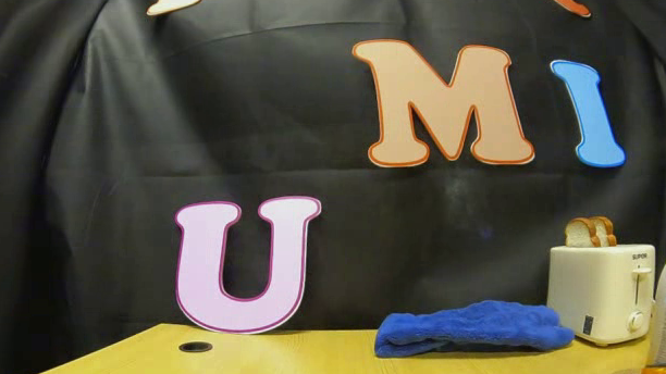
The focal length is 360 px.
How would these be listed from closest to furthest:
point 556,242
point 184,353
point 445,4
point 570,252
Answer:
point 184,353, point 570,252, point 556,242, point 445,4

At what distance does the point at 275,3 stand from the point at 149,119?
47.9cm

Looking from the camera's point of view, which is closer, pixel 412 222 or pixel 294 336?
pixel 294 336

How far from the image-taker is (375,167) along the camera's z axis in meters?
0.717

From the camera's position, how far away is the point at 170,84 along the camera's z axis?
31.72 inches

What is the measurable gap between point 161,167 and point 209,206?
0.164m

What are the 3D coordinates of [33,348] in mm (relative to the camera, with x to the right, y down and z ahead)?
(-636, 369, 459)

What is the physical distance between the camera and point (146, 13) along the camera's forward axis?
0.851 m

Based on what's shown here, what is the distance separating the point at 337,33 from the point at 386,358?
77.1cm

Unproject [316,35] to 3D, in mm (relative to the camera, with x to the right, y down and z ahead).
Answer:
(-25, -417, 768)

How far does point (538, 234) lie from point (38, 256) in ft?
3.609

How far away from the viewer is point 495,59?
72.1 cm

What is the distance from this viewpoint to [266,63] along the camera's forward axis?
2.550 feet

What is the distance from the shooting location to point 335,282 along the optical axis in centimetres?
69.9

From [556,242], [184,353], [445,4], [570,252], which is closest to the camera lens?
[184,353]

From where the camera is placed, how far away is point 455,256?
0.695 metres

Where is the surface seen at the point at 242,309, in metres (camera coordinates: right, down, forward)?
(-0.174, 0.269, 0.620)

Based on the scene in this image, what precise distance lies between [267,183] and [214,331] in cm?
37.1

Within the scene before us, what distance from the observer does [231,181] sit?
75.5 centimetres

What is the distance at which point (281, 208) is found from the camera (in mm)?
726

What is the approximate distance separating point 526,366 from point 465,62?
0.686 metres

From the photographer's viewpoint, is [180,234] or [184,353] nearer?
[184,353]

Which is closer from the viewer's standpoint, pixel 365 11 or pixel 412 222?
pixel 412 222
